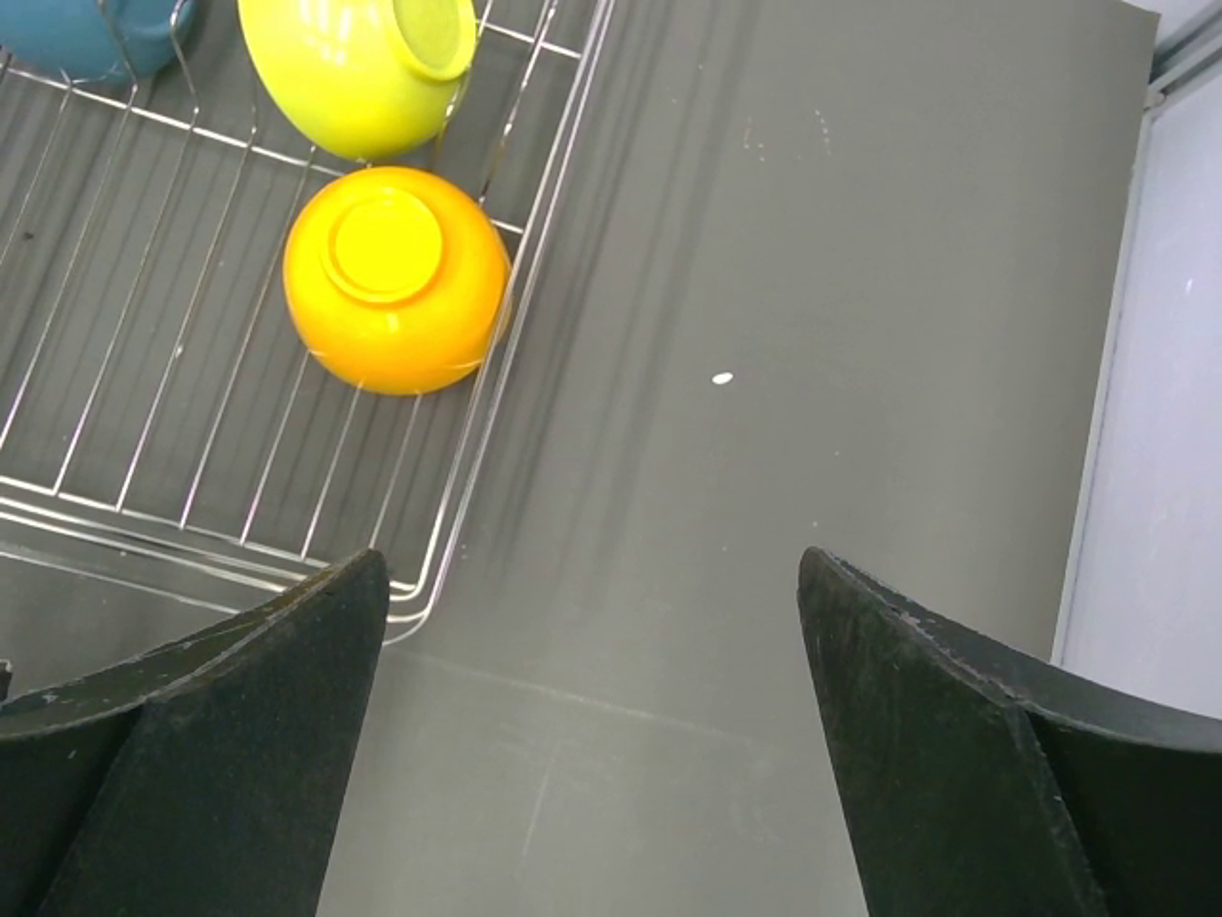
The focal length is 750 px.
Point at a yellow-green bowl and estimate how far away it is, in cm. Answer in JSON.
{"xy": [367, 75], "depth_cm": 31.9}
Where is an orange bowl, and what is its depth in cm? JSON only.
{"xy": [396, 262], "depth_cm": 32.8}
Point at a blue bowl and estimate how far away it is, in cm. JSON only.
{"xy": [62, 37], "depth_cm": 33.0}
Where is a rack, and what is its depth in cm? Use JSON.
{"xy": [188, 459], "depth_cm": 38.1}
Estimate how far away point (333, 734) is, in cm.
11.9
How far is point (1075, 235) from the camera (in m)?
0.47
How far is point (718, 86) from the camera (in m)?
0.45
